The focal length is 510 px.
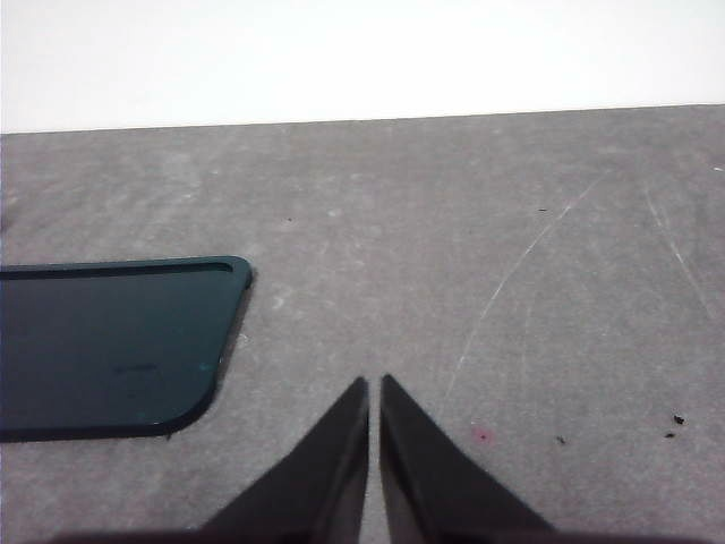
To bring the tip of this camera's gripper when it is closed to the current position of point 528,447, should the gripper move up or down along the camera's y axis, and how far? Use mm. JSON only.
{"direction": "down", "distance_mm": 56}

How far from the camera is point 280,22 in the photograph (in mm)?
629

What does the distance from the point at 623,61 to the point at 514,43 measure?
14.1 cm

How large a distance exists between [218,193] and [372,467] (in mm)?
359

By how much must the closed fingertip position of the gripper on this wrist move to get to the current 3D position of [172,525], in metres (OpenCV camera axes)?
(-0.087, 0.081, 0.099)

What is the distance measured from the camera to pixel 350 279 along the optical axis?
377 millimetres

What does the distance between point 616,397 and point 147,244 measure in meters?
0.37

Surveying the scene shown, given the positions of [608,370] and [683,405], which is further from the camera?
[608,370]

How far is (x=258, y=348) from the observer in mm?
316

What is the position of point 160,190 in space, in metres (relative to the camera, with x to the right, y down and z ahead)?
(-0.218, -0.082, 0.528)

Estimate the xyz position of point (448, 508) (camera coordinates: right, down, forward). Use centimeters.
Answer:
(1.0, 3.3, 7.0)

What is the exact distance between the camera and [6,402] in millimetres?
281

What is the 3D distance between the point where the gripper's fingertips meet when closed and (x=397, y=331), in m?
0.20

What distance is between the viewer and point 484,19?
2.052 feet

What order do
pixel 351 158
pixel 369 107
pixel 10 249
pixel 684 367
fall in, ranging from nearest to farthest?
pixel 684 367, pixel 10 249, pixel 351 158, pixel 369 107

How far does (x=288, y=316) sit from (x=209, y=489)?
0.13m

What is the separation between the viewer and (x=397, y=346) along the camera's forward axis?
0.31 meters

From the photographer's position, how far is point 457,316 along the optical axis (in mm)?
335

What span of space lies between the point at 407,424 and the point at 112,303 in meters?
0.32

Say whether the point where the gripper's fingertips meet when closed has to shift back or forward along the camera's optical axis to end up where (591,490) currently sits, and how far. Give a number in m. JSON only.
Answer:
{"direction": "forward", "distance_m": 0.105}

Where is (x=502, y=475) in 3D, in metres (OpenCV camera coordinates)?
(0.060, 0.094, 0.236)

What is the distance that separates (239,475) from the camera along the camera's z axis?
24.2 centimetres

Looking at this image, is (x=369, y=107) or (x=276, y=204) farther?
(x=369, y=107)

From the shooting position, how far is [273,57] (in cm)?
65.1

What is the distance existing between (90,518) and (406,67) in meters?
0.59

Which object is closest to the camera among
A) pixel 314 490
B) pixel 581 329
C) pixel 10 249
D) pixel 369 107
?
pixel 314 490

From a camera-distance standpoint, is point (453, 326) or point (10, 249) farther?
point (10, 249)
